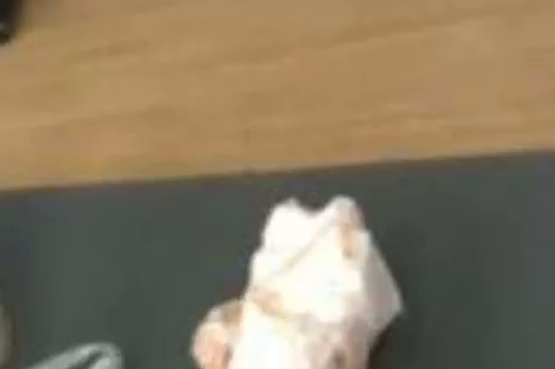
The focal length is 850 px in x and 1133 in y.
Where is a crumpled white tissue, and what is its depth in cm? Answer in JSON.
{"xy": [299, 331], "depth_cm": 23.3}
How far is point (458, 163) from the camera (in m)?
0.297
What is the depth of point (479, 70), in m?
0.327
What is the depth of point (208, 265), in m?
0.292
